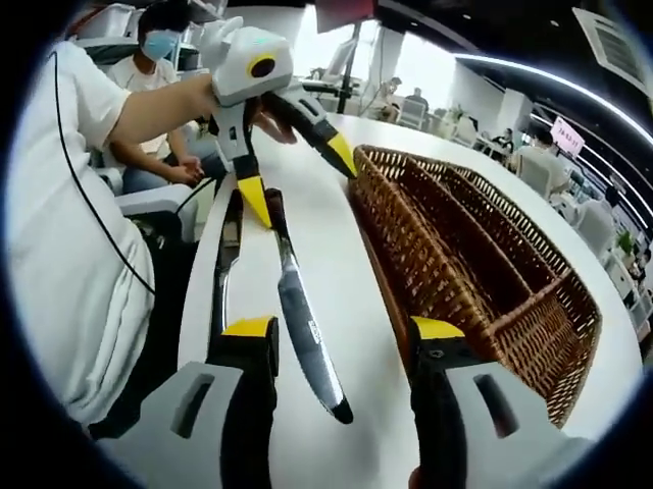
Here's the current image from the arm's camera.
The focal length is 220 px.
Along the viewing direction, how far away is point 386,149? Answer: 281 millimetres
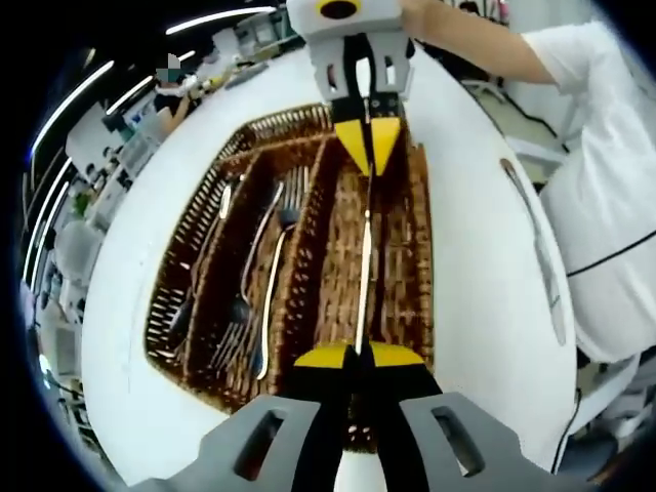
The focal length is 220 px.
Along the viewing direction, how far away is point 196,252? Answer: 210 millimetres
